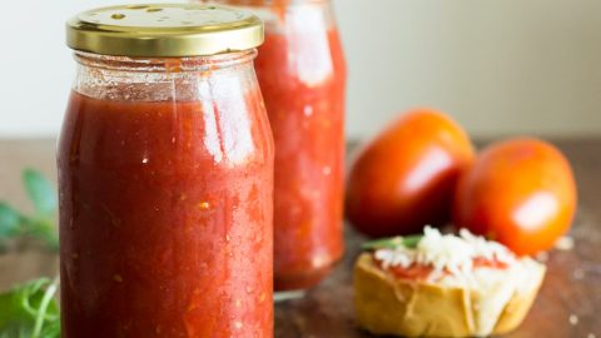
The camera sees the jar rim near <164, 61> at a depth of fifty centimetres.
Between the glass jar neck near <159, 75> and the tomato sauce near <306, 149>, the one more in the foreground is the glass jar neck.
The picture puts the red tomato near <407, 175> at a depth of sixty-nine centimetres.
